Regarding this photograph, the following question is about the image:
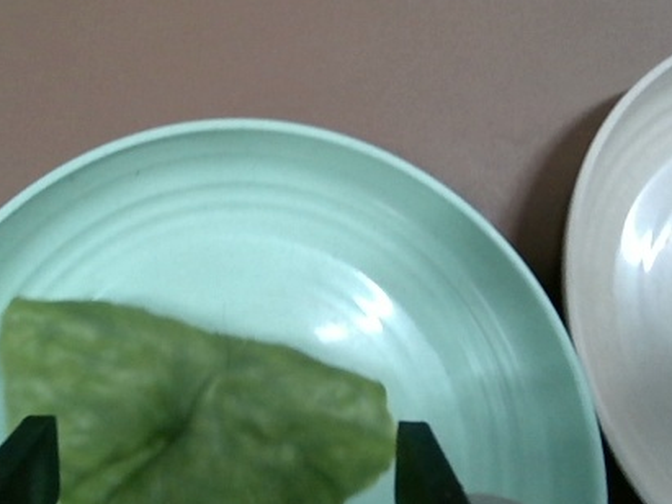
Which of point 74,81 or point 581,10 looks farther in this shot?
point 581,10

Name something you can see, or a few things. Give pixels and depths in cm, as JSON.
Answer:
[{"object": "lettuce", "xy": [197, 447], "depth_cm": 17.2}]

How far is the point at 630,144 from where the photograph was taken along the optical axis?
0.22 meters

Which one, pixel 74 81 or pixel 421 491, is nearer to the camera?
pixel 421 491

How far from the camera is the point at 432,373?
0.20m

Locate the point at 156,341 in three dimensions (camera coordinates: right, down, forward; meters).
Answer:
(-0.051, 0.025, 0.176)

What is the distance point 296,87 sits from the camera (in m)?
0.22

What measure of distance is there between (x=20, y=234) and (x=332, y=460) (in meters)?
0.11

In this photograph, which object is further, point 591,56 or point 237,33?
point 591,56

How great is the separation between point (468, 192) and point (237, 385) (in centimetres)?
10.6

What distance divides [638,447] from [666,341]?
0.127ft

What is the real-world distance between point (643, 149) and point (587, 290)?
5.6 cm

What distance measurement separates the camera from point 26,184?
20.2 centimetres

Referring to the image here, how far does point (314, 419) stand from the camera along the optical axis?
18.1cm

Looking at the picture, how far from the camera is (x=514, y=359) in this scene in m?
0.20

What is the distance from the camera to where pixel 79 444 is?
169 millimetres

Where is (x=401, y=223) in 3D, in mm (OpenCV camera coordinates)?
(20, -9, 200)

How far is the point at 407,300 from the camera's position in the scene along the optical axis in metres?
0.20
